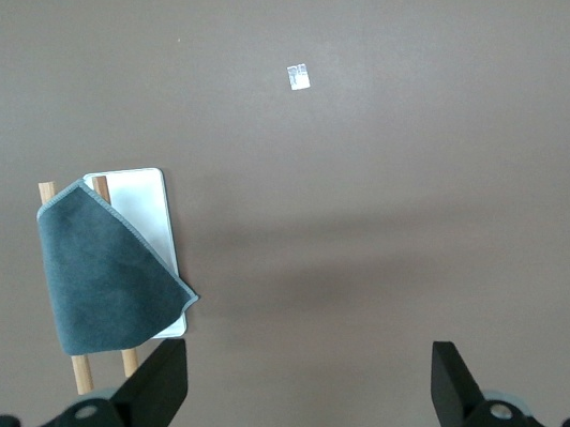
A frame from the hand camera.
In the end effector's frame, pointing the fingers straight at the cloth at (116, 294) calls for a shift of 9.5 inches left and 3.2 inches down.
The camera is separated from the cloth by 18.5 inches.
